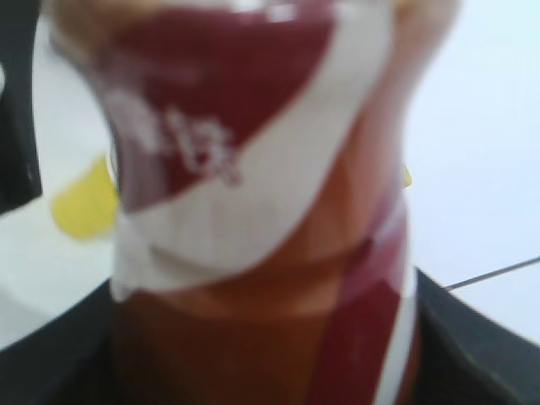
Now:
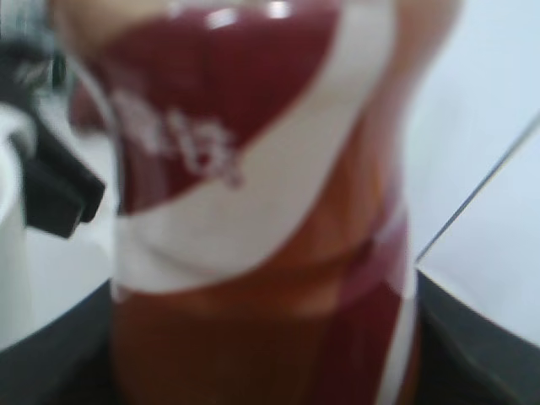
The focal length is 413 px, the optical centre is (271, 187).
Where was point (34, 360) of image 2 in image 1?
on the gripper
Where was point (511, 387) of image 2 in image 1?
on the gripper
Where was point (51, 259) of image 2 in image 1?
hidden
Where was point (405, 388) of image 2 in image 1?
on the gripper
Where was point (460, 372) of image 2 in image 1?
on the gripper
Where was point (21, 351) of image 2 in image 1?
on the gripper
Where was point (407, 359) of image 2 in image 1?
on the gripper
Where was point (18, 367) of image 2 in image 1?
on the gripper
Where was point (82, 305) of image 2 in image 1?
on the gripper
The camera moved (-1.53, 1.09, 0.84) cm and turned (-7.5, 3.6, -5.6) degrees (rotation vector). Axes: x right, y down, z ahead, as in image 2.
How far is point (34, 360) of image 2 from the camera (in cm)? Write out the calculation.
In image 1: it moves with the camera, so can't triangulate
Estimated depth ≈ 6.7 cm
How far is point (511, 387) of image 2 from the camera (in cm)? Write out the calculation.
In image 1: it moves with the camera, so can't triangulate
Estimated depth ≈ 5.7 cm
